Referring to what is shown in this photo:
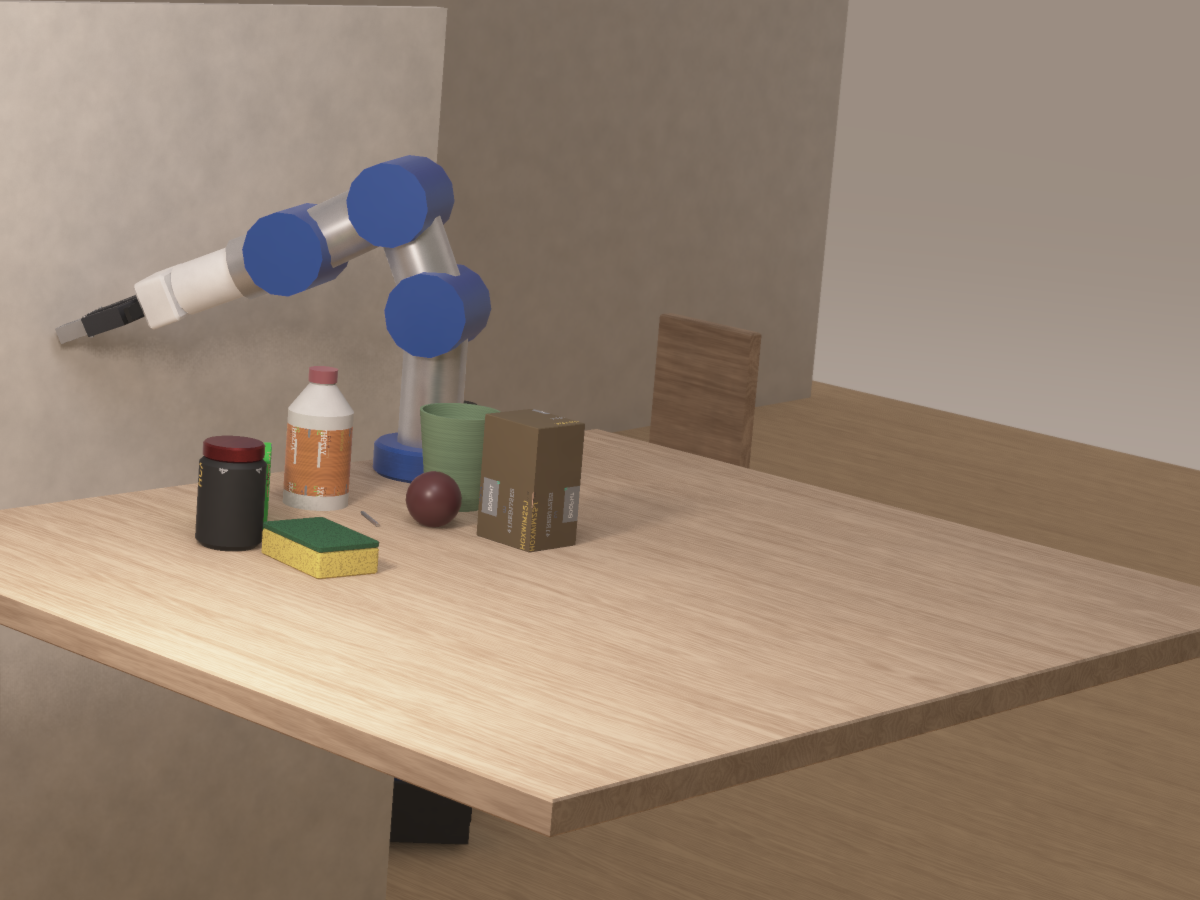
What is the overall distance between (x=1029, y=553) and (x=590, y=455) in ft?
1.849

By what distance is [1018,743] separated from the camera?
5156 mm

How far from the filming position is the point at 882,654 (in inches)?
107.11

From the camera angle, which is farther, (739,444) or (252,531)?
(739,444)

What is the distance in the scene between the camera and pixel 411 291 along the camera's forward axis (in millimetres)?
3219

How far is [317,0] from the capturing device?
637.7 cm

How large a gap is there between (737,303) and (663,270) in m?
0.353

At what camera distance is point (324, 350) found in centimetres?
370.3

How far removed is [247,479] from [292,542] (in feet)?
0.267

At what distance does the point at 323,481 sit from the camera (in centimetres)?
308.6

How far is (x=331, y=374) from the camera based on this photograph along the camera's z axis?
308.4cm

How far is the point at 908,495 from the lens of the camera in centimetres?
705.2

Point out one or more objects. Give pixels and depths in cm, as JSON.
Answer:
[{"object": "ball", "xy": [433, 499], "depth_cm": 303.0}, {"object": "bottle", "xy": [318, 445], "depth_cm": 307.7}]

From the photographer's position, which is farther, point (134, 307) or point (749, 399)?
point (749, 399)

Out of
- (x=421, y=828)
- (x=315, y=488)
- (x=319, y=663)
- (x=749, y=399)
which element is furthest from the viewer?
(x=749, y=399)

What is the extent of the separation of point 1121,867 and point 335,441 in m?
1.930

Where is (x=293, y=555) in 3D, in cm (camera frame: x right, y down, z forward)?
(-28.9, 10.0, 284.9)

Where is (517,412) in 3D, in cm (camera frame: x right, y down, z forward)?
(-8.3, -3.8, 303.4)
